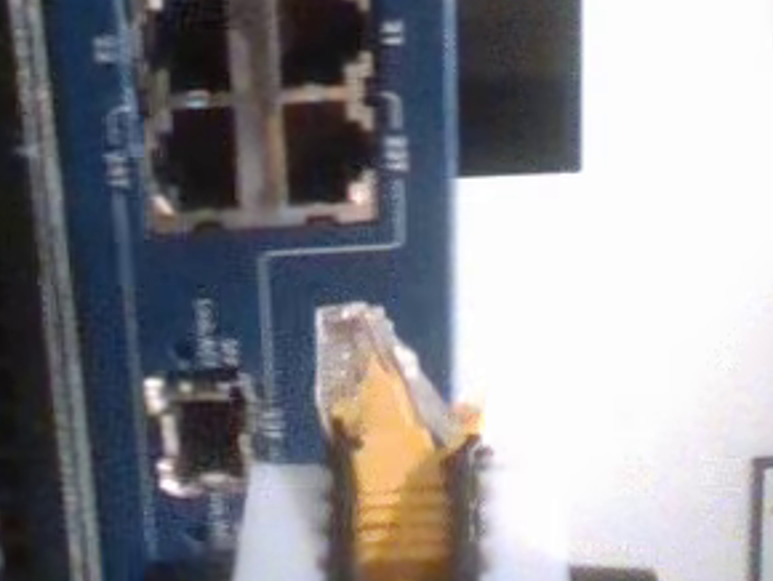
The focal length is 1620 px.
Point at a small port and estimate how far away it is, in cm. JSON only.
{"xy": [201, 417], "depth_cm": 19.2}
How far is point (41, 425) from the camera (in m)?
0.179
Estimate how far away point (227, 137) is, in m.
0.181
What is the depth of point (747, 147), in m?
2.953
